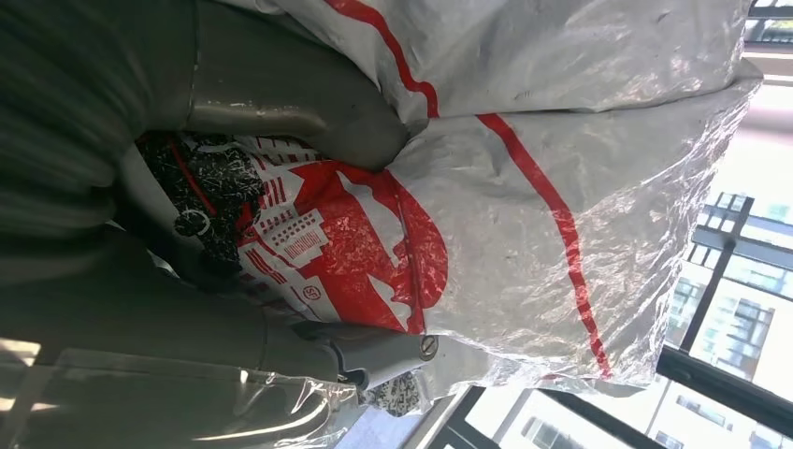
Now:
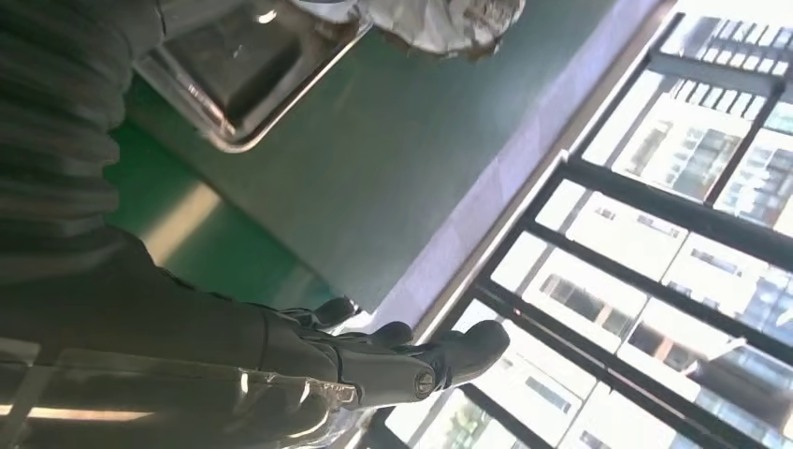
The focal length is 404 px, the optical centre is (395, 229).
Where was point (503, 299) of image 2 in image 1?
[478, 447]
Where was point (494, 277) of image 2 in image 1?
[468, 420]
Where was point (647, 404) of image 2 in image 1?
out of view
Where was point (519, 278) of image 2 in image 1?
[496, 423]
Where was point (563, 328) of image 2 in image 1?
out of view
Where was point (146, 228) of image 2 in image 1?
hidden
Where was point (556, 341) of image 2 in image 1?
out of view
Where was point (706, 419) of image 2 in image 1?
out of view
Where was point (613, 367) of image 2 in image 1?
out of view
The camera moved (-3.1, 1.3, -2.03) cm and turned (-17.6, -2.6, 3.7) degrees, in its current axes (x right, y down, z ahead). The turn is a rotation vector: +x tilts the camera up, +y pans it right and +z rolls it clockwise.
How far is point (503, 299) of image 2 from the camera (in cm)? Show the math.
Same point in image 1: (478, 447)
Lens distortion: small
Without the rotation = (478, 447) rotated by (17.6, 2.6, -3.7) degrees = (497, 302)
Disparity in x = 497 - 503 = -6 px, too small to triangulate
Depth by eye ≈ 257.4 cm
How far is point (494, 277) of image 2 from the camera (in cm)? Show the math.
Same point in image 1: (468, 420)
Lens distortion: small
Without the rotation = (468, 420) rotated by (17.6, 2.6, -3.7) degrees = (487, 280)
Disparity in x = 487 - 494 = -7 px, too small to triangulate
Depth by eye ≈ 267.6 cm
